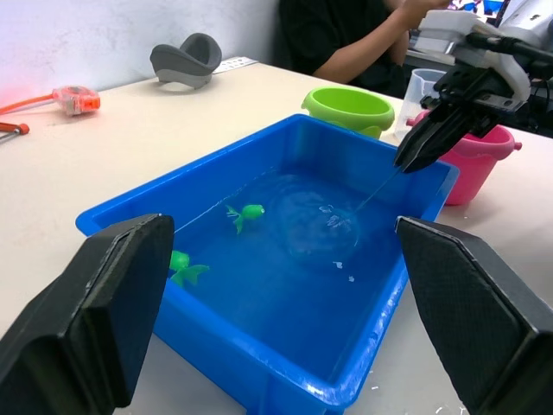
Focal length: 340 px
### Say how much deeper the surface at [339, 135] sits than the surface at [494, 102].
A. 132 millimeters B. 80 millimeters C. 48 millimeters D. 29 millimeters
A. 132 millimeters

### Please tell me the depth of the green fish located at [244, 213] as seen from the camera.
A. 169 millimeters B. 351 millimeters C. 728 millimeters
B. 351 millimeters

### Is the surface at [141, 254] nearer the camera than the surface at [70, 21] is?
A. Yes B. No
A. Yes

